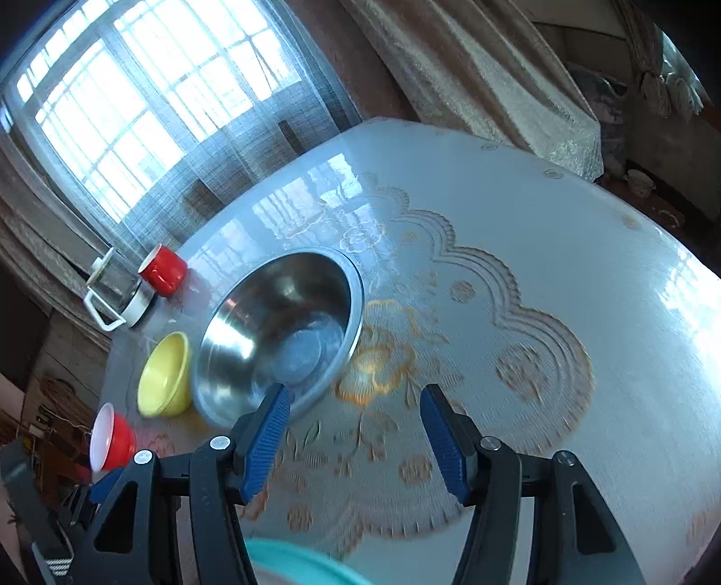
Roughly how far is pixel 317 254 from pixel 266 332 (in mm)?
93

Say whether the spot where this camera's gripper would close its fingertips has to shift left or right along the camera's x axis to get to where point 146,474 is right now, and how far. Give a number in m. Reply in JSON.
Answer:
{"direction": "left", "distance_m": 0.059}

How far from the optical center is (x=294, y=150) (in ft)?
2.766

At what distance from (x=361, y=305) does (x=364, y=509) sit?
0.140 metres

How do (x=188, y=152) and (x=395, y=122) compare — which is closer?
(x=395, y=122)

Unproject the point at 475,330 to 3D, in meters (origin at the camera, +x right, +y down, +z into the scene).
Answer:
(0.090, 0.012, 0.194)

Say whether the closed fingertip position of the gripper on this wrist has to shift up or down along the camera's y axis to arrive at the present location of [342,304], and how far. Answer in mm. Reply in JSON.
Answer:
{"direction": "up", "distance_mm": 44}

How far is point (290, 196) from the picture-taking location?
48.2 cm

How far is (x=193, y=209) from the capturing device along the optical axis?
853 mm

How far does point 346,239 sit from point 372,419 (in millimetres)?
214

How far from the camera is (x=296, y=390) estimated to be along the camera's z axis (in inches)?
9.03

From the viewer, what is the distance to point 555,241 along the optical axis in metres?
0.200

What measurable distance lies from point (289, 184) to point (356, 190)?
0.694ft

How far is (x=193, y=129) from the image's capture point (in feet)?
2.385

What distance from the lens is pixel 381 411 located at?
191mm

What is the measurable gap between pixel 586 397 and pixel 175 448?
0.397 metres

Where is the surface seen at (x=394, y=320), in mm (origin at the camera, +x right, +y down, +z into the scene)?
(34, 6, 230)

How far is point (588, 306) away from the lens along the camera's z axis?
15.8cm

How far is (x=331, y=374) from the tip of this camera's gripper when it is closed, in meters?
0.036

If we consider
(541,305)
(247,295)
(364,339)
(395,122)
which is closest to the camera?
(541,305)

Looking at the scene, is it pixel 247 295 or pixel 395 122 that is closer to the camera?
pixel 247 295

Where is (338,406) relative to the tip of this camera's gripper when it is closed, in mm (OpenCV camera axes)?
(-13, 36, 77)

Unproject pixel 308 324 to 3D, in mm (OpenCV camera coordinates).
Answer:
(-44, 11, 264)

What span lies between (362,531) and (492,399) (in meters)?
0.124

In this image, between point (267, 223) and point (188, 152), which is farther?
point (188, 152)

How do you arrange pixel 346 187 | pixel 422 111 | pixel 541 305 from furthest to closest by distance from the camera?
1. pixel 422 111
2. pixel 346 187
3. pixel 541 305

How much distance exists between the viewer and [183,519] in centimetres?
18.8
